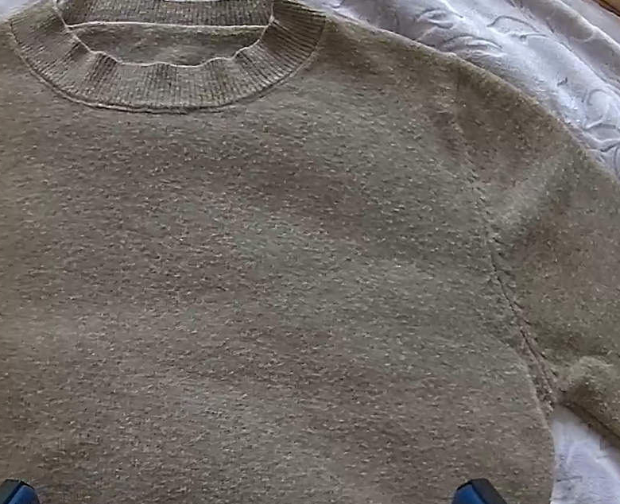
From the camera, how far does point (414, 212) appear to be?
0.761 ft

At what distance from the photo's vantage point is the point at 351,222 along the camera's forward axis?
227mm

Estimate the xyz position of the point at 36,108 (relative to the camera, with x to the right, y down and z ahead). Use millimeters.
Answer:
(-138, -82, 222)

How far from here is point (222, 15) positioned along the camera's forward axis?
25.5cm

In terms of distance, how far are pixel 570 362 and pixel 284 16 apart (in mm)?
231

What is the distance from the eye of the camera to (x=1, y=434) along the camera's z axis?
0.528ft

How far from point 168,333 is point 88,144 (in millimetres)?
105

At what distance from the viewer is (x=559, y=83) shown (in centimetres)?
26.5

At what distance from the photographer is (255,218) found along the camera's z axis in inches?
8.71

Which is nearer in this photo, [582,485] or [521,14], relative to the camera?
[582,485]

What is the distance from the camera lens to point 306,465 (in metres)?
0.182

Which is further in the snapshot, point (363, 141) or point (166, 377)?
point (363, 141)

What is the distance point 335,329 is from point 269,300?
3.0 cm

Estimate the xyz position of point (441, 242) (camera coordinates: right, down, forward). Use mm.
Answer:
(63, -6, 228)

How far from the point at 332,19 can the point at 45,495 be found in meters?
0.271

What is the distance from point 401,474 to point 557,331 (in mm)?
106

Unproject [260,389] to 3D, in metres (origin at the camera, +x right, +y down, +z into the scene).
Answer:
(-0.020, 0.055, 0.191)

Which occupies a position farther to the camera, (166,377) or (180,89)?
(180,89)

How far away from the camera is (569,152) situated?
0.802 ft

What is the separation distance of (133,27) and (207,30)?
0.041m

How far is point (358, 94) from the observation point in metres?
0.249
